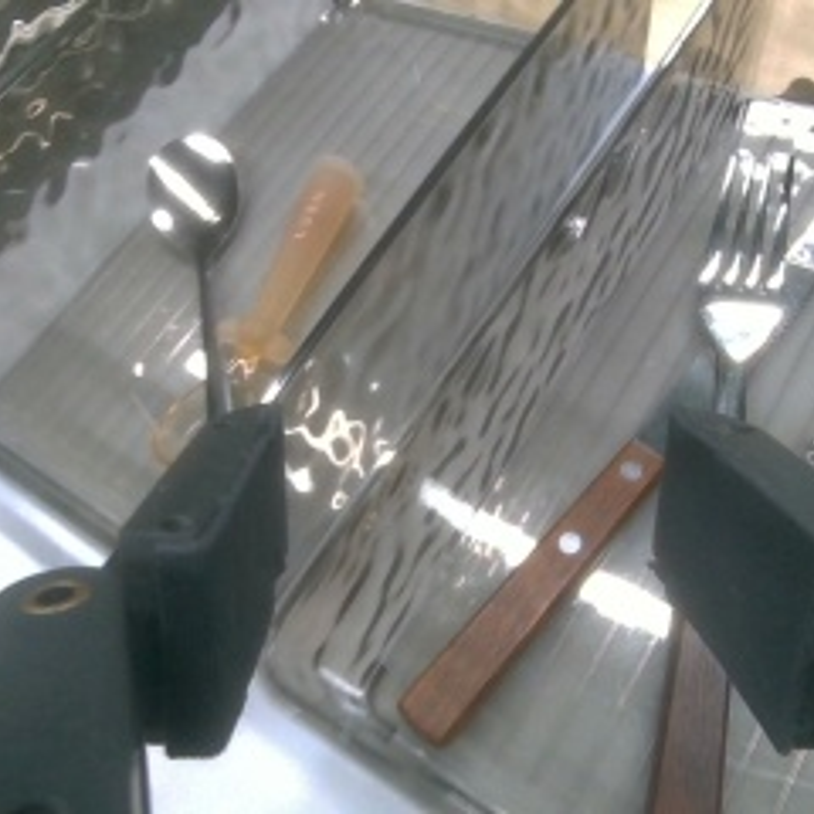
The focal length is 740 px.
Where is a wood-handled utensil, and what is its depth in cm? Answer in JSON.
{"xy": [537, 588], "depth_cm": 19.6}
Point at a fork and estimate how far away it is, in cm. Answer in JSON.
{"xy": [744, 306], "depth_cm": 23.6}
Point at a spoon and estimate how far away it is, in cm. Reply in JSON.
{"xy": [201, 222], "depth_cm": 27.6}
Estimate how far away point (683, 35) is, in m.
0.19
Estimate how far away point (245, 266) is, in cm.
27.9
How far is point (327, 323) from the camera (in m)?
0.17
